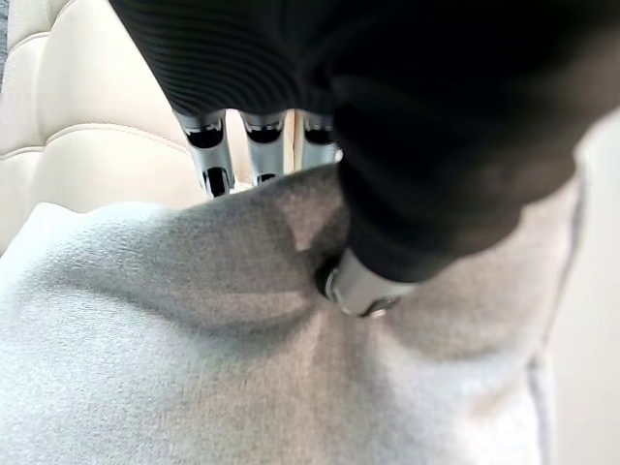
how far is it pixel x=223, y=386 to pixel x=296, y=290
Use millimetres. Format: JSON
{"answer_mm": 40}
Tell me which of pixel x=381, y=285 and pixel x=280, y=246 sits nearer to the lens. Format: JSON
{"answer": "pixel x=381, y=285"}
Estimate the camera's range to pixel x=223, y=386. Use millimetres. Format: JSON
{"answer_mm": 100}
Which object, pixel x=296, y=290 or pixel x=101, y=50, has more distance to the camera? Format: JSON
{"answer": "pixel x=101, y=50"}
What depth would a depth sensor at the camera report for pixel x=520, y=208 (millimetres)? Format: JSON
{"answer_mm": 60}
